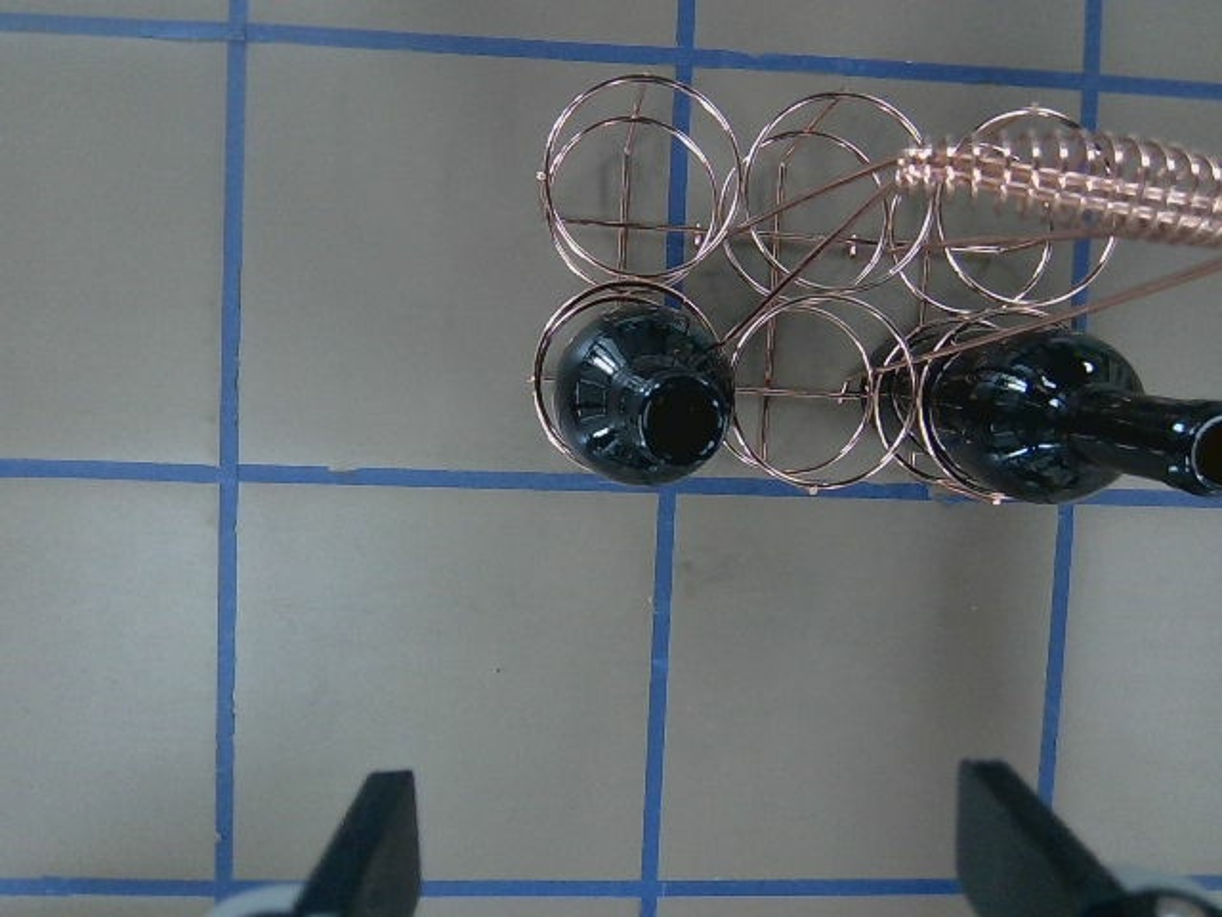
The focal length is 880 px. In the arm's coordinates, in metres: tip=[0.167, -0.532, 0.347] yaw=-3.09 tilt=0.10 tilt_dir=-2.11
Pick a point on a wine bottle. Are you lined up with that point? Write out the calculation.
Wine bottle: pixel (634, 396)
Where the gripper would land: (604, 557)
Gap right in the image: about 0.001 m
Gap up in the image: about 0.077 m
Image right, in the arm's axes = (cos(yaw), sin(yaw)) = (cos(-3.09), sin(-3.09)) = (-0.999, -0.052)
Image up, in the arm's axes = (-sin(yaw), cos(yaw)) = (0.052, -0.999)
Move = gap right * image right + gap up * image up = 0.001 * (-0.999, -0.052) + 0.077 * (0.052, -0.999) = (0.003, -0.077) m
Goal = tip + move = (0.167, -0.532) + (0.003, -0.077) = (0.170, -0.609) m
Distance to move = sqrt(0.003^2 + (-0.077)^2) = 0.077 m
Lined up (within 0.02 m)? 0.077 >= 0.02, so no
